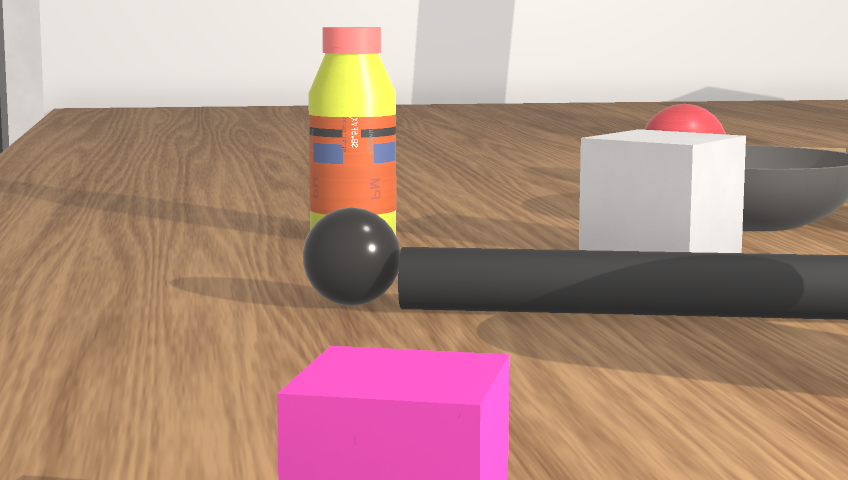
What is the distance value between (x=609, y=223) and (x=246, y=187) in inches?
13.58

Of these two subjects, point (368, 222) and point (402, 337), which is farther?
point (368, 222)

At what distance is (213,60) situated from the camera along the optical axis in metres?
1.677

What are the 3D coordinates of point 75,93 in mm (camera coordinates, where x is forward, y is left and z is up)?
(1657, 406, 171)

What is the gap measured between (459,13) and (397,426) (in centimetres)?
146.2

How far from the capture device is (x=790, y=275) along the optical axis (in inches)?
21.33

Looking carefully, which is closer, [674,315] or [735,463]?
[735,463]

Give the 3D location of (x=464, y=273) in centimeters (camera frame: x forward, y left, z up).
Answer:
(55.4, -1.6, -1.3)

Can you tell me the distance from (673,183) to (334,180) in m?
0.174

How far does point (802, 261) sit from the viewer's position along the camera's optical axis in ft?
1.790

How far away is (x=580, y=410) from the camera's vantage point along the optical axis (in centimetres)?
43.1

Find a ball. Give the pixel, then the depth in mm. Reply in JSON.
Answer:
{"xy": [351, 256], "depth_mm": 559}

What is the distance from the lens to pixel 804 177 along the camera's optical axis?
28.80 inches

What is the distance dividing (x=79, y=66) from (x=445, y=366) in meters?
1.417

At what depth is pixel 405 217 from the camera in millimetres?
818

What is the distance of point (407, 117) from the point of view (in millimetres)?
1529

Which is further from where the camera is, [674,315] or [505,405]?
[674,315]

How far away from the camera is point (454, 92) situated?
5.680ft
